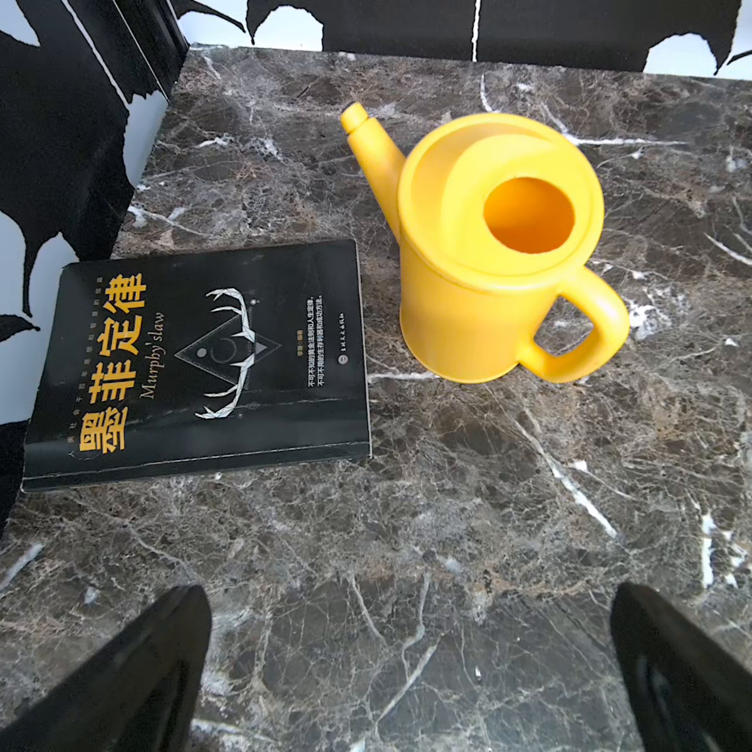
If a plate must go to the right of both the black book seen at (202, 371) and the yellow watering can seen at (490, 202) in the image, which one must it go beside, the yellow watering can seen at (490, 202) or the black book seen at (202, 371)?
The yellow watering can.

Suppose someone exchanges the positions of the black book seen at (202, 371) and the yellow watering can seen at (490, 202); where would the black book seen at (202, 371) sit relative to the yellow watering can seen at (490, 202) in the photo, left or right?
Right.

